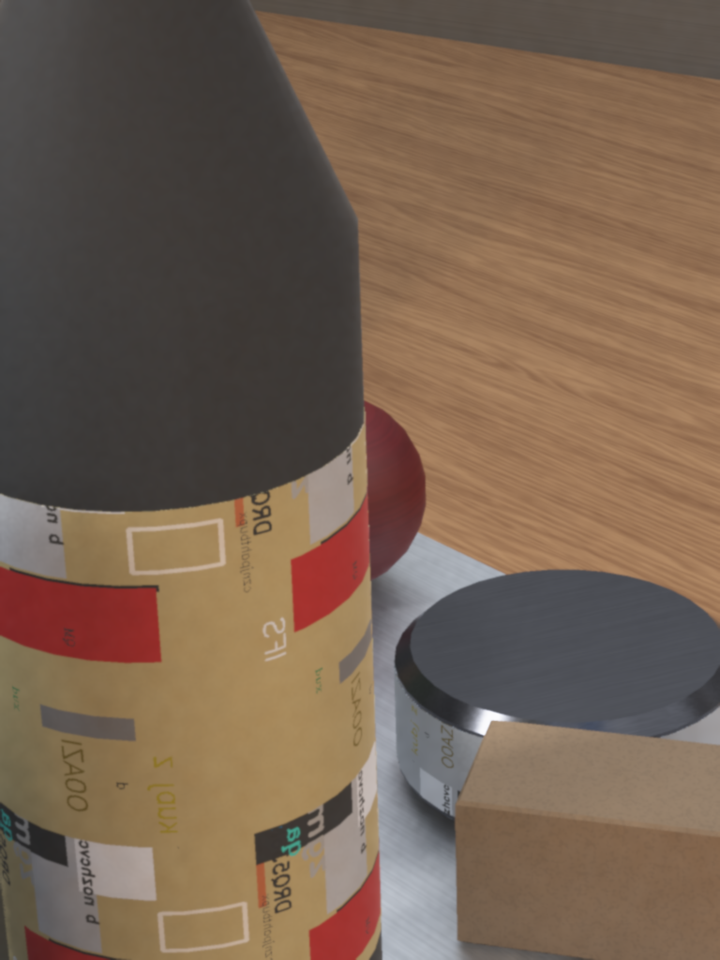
For pixel (512, 571) and the can at (549, 668), whose distance to the camera is larger?
Answer: Pixel (512, 571)
How far does the camera sit from pixel (189, 354), in inches?
Answer: 15.1 inches
Could you check if pixel (535, 757) is closer to the camera than 10 inches? Yes or no?
Answer: No
